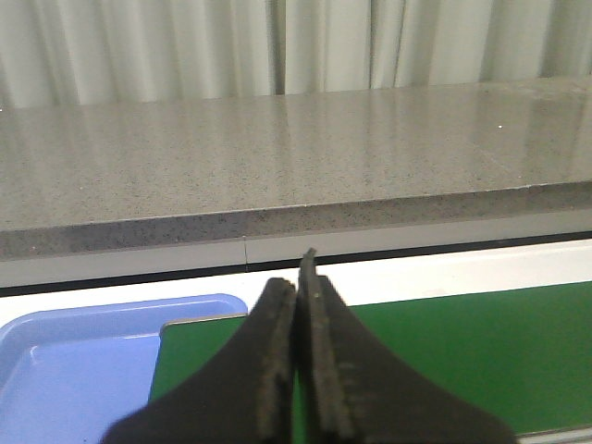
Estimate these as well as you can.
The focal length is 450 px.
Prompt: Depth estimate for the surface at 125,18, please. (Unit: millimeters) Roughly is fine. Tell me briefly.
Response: About 1022 millimetres from the camera.

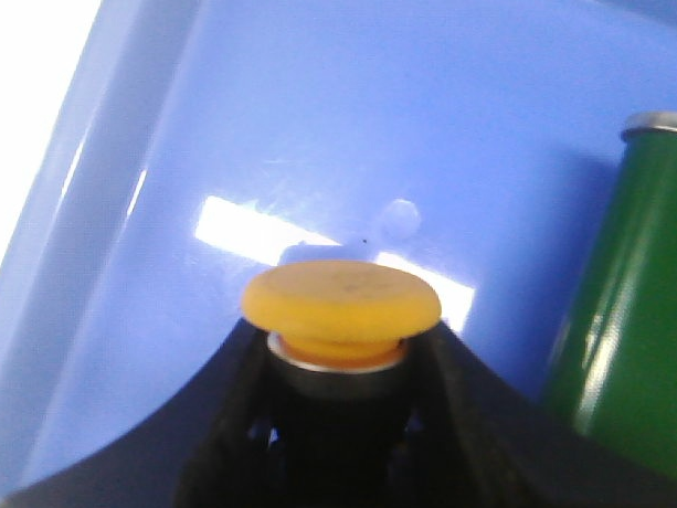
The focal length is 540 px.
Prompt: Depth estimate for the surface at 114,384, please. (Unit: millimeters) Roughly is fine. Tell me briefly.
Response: About 223 millimetres from the camera.

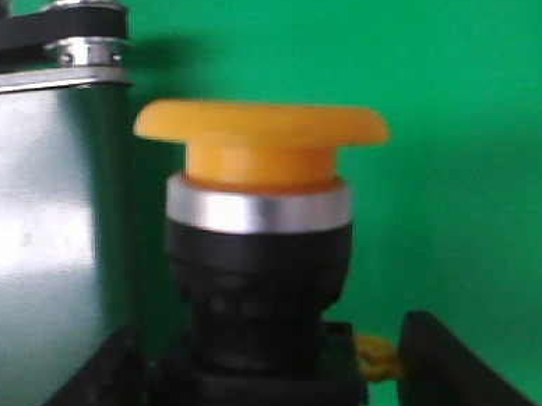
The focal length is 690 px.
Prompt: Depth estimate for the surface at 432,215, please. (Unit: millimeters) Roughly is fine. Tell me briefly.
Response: About 285 millimetres from the camera.

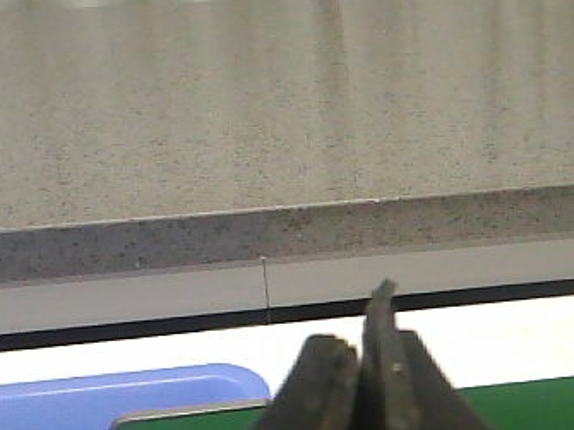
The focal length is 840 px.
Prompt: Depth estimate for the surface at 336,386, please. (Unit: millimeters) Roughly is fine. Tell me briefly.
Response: About 100 millimetres from the camera.

